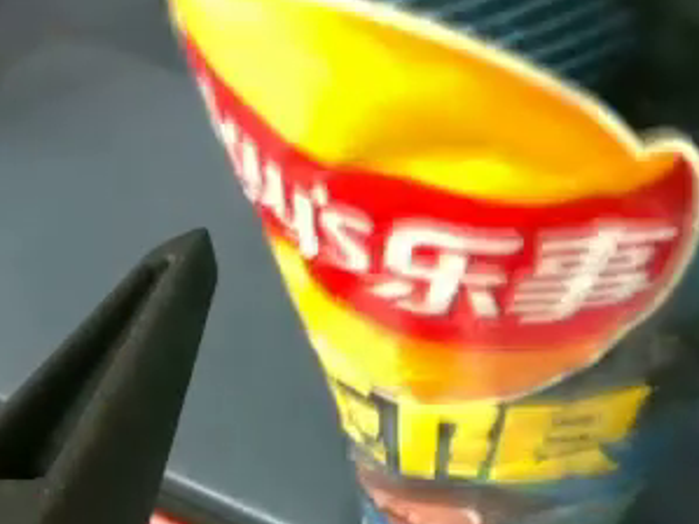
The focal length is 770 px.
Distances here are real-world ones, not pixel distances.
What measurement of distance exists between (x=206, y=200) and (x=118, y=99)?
63 mm

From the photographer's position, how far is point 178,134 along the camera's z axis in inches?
11.12

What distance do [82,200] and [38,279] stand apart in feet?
0.108

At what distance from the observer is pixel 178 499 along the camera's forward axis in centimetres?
20.8

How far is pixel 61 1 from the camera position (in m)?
0.336

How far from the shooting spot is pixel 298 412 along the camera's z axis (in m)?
0.213

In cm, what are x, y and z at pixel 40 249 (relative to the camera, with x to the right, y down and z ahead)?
(-9.4, -0.4, 25.4)

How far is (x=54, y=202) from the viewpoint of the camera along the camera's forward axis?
0.266 m

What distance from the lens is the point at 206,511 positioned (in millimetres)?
203

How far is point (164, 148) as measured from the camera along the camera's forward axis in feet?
0.914

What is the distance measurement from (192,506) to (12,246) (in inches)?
4.13

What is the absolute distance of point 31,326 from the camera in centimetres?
23.5

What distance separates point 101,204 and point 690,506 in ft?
0.658

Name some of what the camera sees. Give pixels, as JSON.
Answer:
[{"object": "can", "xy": [473, 331]}]

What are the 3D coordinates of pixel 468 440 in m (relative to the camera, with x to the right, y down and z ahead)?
(0.015, 0.023, 0.096)
